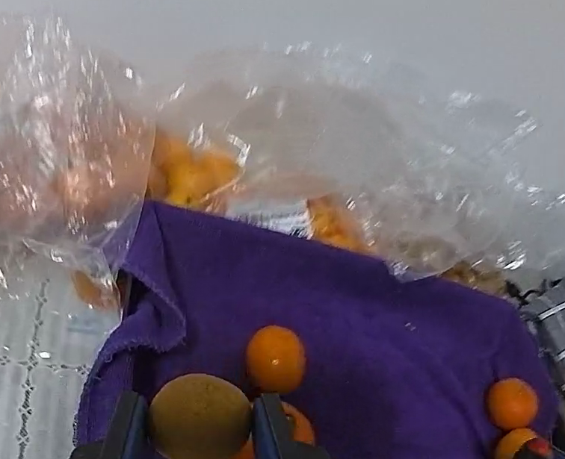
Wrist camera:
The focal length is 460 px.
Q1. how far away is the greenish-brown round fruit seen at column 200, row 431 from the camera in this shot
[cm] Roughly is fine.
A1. 11 centimeters.

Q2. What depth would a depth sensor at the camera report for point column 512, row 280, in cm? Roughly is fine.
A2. 46 centimeters.

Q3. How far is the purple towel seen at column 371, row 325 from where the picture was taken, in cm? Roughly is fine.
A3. 31 centimeters.

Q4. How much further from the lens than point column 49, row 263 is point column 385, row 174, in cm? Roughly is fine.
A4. 12 centimeters.

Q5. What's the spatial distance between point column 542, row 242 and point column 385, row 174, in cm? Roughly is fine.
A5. 16 centimeters.

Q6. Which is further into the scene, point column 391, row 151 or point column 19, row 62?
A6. Point column 391, row 151.

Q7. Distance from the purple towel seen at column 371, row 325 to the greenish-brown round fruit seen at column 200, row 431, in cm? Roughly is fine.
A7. 22 centimeters.

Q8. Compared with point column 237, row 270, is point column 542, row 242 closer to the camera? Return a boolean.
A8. False

